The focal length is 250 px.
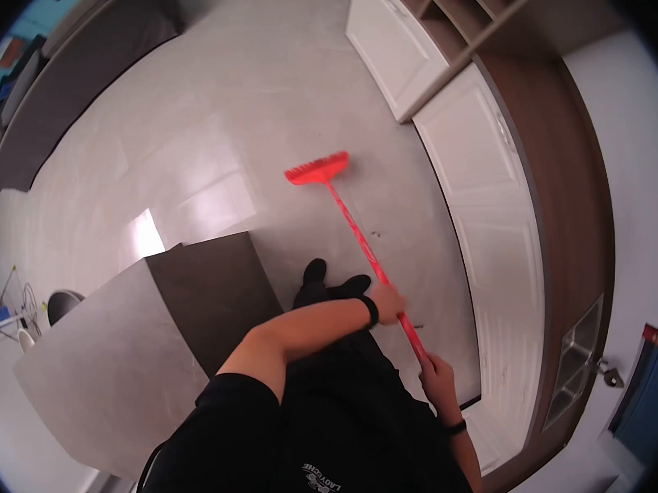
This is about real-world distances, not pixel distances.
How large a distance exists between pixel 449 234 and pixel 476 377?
3.532 feet

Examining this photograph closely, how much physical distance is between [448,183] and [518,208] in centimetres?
47.3

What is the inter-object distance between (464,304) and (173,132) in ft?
6.781

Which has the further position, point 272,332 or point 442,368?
point 442,368

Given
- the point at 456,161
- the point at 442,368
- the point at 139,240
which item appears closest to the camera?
the point at 442,368

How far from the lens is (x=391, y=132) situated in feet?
4.322

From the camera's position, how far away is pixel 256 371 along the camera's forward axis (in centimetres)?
26.1

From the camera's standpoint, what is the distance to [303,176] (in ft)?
3.769

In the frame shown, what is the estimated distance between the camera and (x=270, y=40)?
1179 millimetres

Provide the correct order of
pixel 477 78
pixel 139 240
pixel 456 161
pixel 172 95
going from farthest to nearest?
pixel 139 240 > pixel 172 95 > pixel 456 161 > pixel 477 78

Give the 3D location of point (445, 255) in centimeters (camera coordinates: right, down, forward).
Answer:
(69.5, 4.6, 139.8)

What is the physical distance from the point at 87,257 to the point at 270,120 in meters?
1.632

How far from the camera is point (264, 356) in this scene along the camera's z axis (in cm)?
29.1

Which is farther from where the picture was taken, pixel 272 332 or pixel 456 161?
pixel 456 161

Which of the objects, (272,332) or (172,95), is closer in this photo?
(272,332)

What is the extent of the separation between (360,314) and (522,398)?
1.283 meters

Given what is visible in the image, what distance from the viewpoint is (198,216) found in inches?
51.73

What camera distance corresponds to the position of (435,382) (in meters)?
0.419

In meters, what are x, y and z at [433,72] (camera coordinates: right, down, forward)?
(0.415, -0.687, 0.757)

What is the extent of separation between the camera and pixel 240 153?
127.2 cm

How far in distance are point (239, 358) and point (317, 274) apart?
1.054m

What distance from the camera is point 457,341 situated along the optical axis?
1.509 metres

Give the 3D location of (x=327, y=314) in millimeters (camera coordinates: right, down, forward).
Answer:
(-2, 111, 406)
